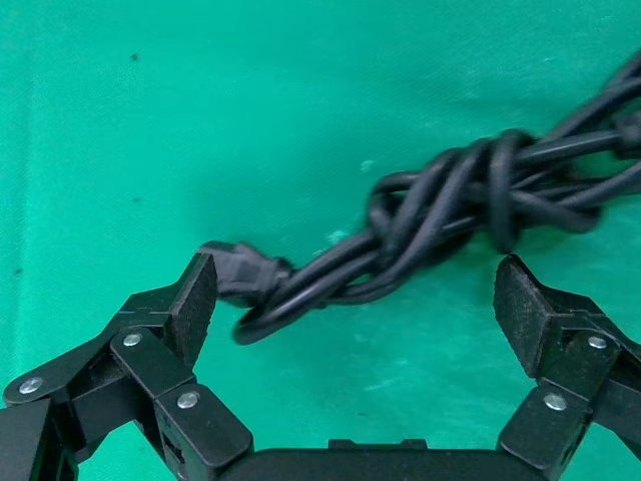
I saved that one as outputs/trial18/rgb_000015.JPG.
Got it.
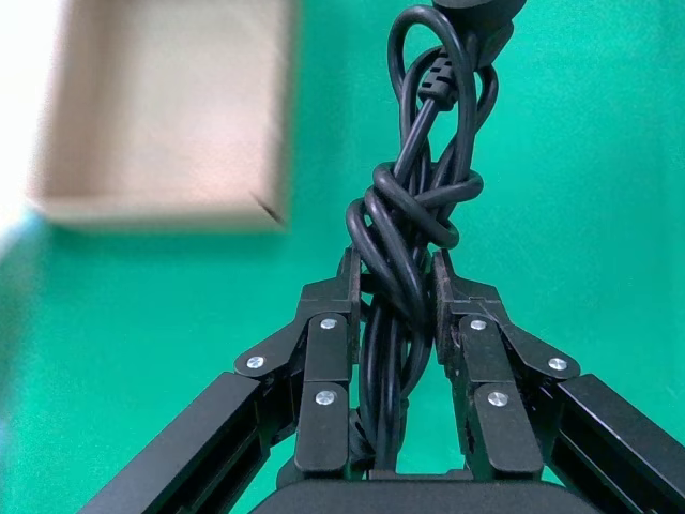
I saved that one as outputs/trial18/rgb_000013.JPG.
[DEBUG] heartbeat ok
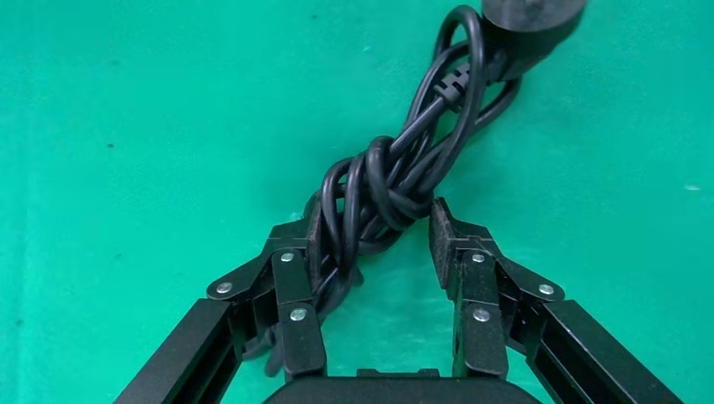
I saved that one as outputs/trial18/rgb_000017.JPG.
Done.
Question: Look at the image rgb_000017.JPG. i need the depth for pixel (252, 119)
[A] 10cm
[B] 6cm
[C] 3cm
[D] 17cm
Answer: [D] 17cm

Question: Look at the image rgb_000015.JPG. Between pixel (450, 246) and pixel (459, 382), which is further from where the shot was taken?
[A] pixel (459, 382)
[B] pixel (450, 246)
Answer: [A] pixel (459, 382)

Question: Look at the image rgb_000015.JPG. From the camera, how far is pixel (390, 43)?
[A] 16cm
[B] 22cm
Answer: [A] 16cm

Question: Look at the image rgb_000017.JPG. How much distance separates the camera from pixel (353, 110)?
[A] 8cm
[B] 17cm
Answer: [B] 17cm

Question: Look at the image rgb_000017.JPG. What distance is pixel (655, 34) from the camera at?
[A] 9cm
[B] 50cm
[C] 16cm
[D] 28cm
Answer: [C] 16cm

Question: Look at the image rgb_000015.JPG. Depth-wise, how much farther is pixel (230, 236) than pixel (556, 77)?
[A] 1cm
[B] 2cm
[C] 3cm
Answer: [C] 3cm

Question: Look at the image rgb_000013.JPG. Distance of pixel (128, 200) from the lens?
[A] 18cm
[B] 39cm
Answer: [B] 39cm

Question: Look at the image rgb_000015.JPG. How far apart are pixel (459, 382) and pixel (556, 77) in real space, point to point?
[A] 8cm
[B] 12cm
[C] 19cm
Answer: [B] 12cm

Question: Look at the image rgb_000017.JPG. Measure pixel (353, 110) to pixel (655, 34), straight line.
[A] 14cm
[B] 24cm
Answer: [A] 14cm

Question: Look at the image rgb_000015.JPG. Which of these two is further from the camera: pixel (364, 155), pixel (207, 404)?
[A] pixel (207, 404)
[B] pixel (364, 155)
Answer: [B] pixel (364, 155)

